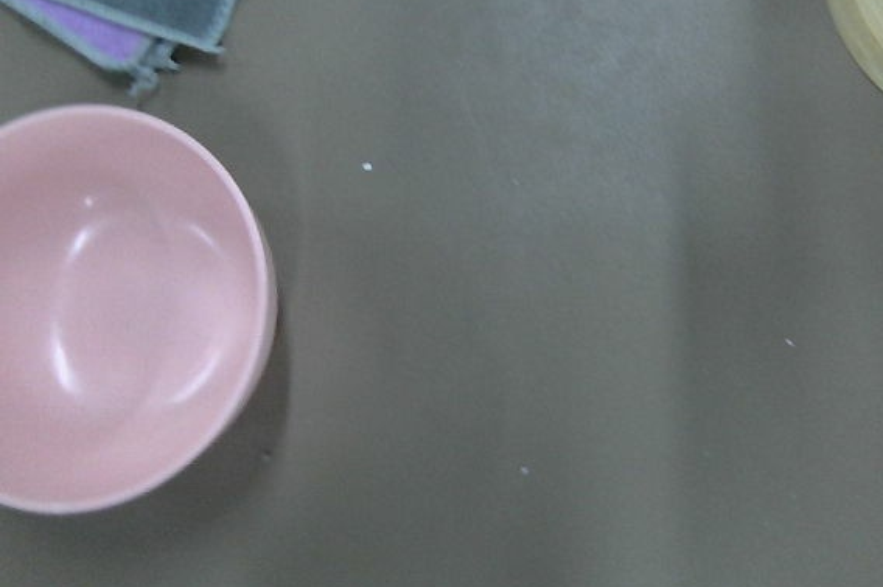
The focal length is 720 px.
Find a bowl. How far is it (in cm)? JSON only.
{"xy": [140, 286], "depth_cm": 29.7}
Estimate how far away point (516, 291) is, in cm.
28.9
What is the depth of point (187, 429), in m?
0.272
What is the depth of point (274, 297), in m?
0.268
